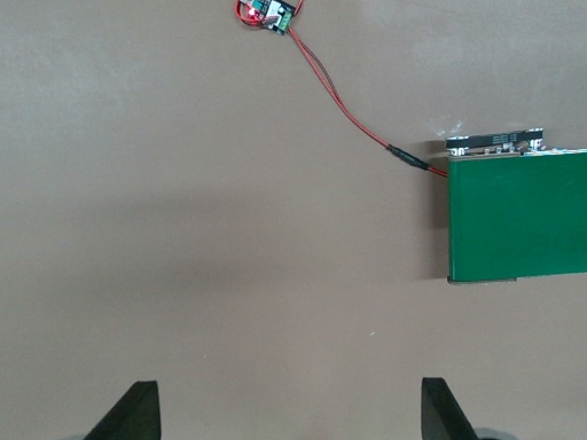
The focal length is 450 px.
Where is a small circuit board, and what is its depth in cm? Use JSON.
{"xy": [273, 10], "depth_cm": 52.5}
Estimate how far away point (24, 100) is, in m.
0.567
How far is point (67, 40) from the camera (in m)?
0.547
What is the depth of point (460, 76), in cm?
54.8
